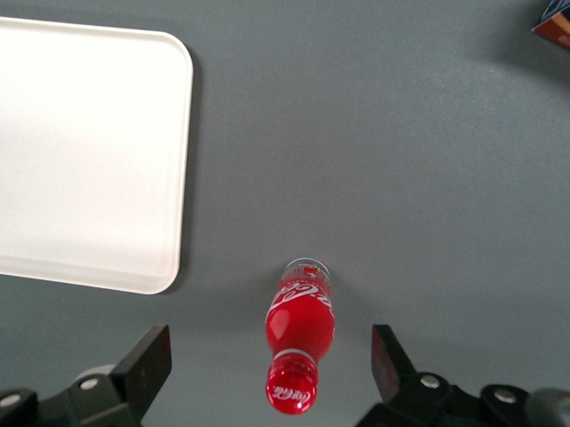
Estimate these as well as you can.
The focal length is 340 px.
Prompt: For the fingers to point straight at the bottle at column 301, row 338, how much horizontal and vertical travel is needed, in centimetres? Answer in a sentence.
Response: Move 1.7 cm to the right and 3.4 cm down.

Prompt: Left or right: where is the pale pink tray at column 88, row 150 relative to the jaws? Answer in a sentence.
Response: That's left.

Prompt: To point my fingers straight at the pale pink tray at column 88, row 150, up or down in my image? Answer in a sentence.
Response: Go up to aim at the pale pink tray at column 88, row 150.

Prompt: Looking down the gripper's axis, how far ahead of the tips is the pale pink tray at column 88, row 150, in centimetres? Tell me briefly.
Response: 22.0 cm forward.

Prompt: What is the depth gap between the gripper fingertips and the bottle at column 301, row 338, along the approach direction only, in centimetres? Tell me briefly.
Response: 6.0 cm from the fingertips.

